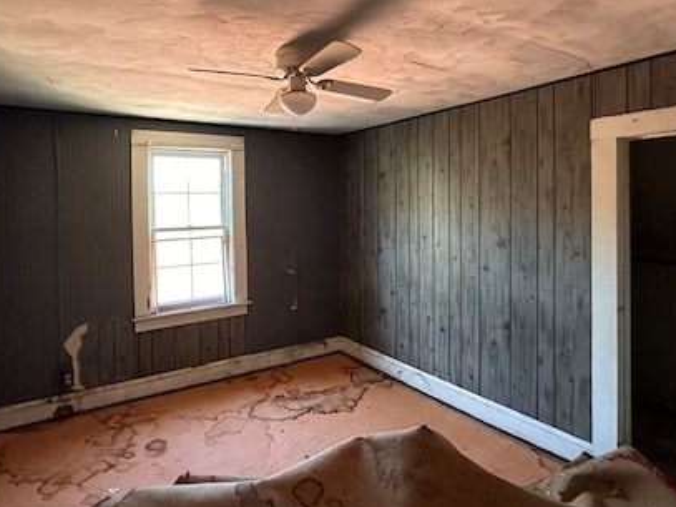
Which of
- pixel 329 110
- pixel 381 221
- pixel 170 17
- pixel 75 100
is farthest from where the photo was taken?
pixel 381 221

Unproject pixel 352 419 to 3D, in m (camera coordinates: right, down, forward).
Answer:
(0.09, 1.26, 3.65)

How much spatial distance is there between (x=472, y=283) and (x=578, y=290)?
84 centimetres

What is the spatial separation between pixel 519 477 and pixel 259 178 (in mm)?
3172

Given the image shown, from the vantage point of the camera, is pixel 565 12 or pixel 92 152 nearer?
pixel 565 12

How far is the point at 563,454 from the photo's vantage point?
3.23 metres

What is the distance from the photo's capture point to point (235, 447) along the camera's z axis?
10.4 feet

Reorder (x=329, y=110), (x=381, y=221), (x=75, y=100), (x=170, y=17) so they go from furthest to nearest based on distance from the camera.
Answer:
(x=381, y=221) → (x=329, y=110) → (x=75, y=100) → (x=170, y=17)

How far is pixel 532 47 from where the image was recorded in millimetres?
2328

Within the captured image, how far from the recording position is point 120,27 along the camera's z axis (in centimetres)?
181

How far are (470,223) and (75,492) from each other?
3.25 meters

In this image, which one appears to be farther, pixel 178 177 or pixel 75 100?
pixel 178 177

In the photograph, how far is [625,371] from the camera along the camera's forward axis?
292 cm

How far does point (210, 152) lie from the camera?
412cm

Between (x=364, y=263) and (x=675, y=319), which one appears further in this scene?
(x=364, y=263)

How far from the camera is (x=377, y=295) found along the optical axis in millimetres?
4705

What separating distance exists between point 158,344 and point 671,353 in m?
4.27

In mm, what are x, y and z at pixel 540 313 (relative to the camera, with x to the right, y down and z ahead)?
(1369, 386, 3302)

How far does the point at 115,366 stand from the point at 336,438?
6.35ft

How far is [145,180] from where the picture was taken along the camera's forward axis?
3.75m

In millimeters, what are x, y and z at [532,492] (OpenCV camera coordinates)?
(865, 1072, 2269)

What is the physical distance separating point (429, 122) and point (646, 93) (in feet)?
5.40

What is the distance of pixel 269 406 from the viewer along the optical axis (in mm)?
3815
